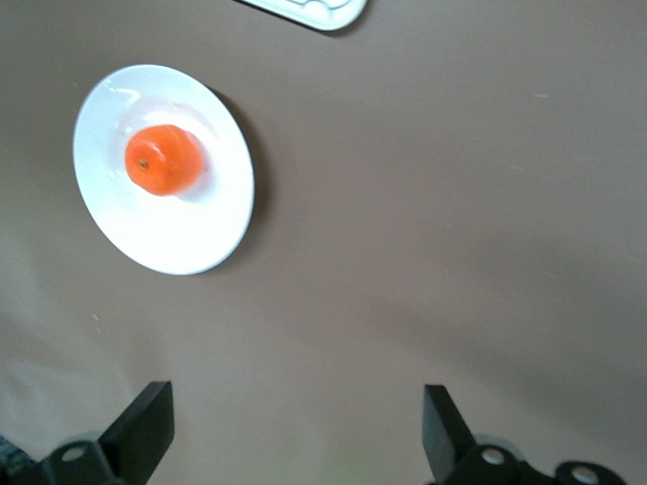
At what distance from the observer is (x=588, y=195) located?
0.371 metres

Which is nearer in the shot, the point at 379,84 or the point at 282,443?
the point at 379,84

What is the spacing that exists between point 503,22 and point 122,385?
2.164 ft

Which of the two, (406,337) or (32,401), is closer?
(406,337)

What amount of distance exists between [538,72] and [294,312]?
0.346 metres

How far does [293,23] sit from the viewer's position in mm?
403

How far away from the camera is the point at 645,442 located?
0.422 m

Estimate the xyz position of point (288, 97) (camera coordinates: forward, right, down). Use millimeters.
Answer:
(426, -35, -146)

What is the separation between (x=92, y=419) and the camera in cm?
67.5

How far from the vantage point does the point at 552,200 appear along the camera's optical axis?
381mm

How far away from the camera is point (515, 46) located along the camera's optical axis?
354mm

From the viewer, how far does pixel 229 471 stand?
2.025ft

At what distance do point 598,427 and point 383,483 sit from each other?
0.852 ft

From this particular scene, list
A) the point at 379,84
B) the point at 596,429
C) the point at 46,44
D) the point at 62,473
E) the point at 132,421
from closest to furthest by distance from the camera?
1. the point at 62,473
2. the point at 132,421
3. the point at 379,84
4. the point at 596,429
5. the point at 46,44

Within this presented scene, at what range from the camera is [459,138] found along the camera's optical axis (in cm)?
38.9

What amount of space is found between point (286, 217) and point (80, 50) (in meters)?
0.303

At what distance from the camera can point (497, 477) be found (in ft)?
0.317

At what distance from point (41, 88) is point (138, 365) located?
0.381 metres

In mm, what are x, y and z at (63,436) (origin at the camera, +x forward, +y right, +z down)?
(712, -434, 323)

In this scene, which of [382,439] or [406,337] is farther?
[382,439]

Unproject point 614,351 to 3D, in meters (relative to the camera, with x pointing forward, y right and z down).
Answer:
(0.404, 0.281, 0.105)

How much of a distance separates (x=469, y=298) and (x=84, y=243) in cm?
49.0

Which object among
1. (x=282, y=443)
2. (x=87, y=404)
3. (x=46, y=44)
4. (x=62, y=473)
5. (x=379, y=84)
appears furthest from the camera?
(x=87, y=404)
